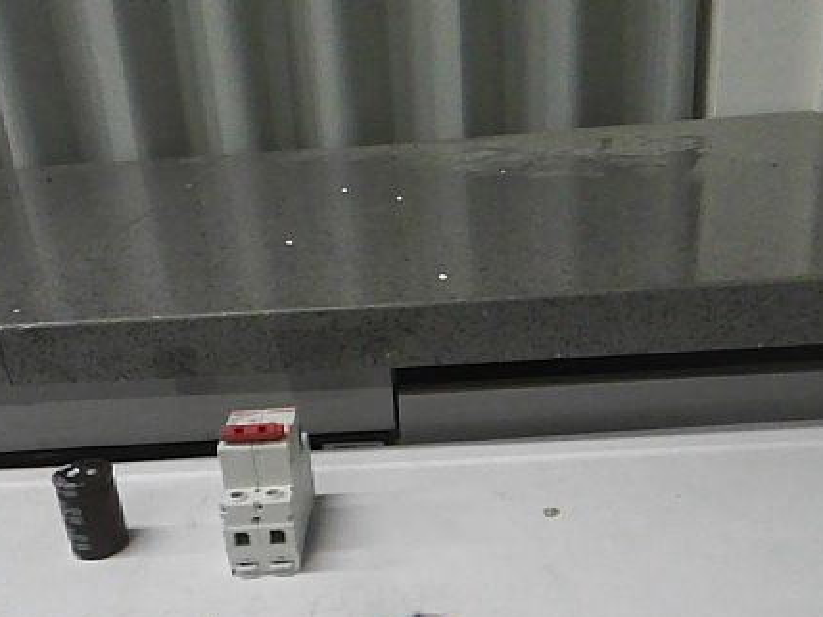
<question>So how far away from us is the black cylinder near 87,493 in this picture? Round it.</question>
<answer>I'd estimate 19 inches.</answer>
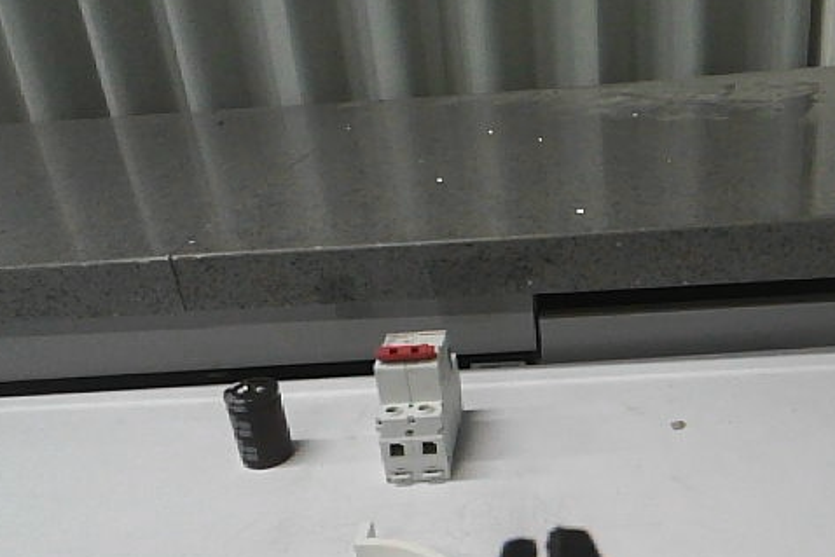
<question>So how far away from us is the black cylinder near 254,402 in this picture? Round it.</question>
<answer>I'd estimate 19 inches.</answer>
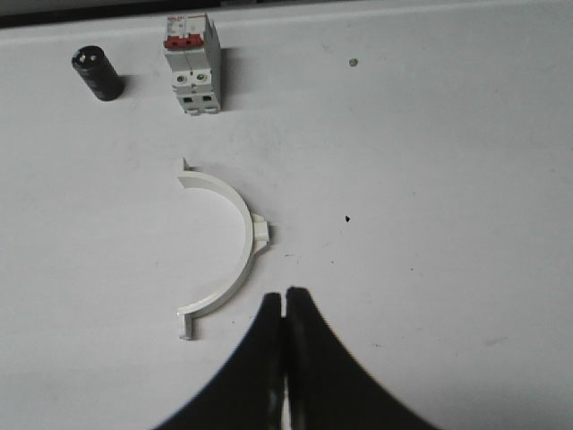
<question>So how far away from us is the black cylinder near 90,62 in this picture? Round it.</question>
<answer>I'd estimate 16 inches.</answer>
